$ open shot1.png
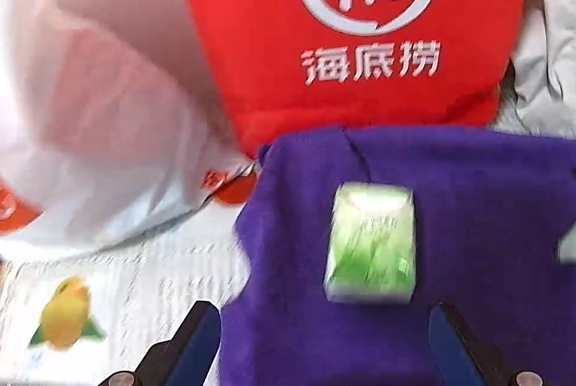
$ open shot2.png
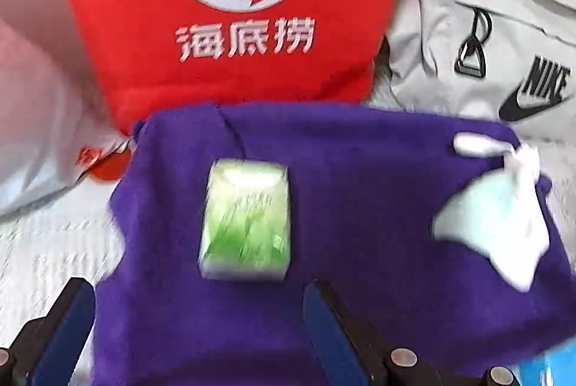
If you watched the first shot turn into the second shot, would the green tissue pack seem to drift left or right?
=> left
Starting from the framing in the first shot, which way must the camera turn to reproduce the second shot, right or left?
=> right
